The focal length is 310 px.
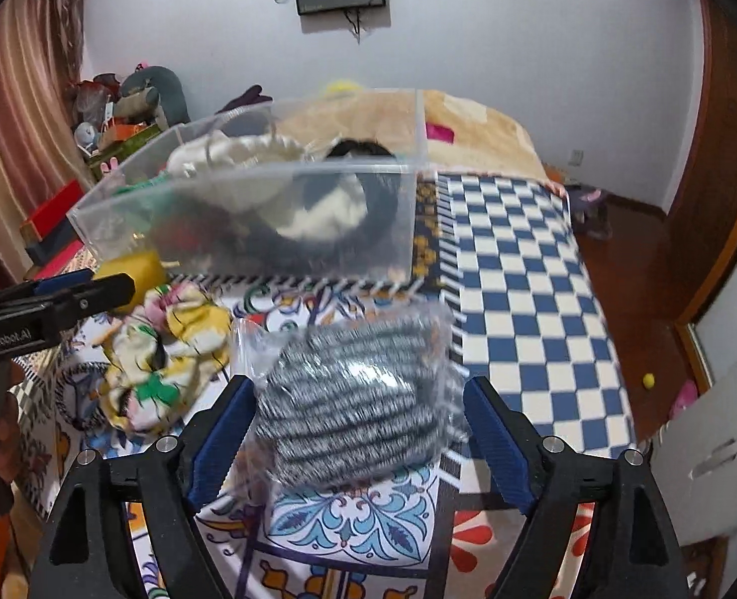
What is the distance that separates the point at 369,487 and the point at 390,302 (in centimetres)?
9.1

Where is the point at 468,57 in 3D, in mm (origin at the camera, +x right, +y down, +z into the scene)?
(474, -1119, 1057)

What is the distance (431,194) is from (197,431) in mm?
220

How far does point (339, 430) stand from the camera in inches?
3.91

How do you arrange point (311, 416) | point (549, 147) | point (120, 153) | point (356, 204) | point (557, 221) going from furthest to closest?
point (549, 147), point (120, 153), point (557, 221), point (356, 204), point (311, 416)

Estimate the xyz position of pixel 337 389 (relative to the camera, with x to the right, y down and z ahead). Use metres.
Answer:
(-0.011, 0.031, 0.106)

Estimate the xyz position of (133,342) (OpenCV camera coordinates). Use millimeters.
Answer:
(-123, 23, 128)

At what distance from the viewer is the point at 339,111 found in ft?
0.76

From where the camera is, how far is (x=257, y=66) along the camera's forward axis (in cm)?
115.8

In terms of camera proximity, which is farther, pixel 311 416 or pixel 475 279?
pixel 475 279

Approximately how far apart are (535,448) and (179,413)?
14.4cm

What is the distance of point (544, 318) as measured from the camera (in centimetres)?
14.5

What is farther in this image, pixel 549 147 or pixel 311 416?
pixel 549 147

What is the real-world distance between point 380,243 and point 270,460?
10.7cm

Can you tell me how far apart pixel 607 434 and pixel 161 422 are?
204 mm

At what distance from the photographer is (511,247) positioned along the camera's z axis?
181mm

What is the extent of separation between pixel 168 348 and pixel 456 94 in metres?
1.57

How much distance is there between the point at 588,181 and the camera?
139.6 cm

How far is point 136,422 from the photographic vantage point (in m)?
0.10

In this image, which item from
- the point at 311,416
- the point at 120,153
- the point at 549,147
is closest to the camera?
the point at 311,416

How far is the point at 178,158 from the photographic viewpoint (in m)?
0.13

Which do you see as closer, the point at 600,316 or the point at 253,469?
the point at 253,469

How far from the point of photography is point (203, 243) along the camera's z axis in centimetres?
16.2
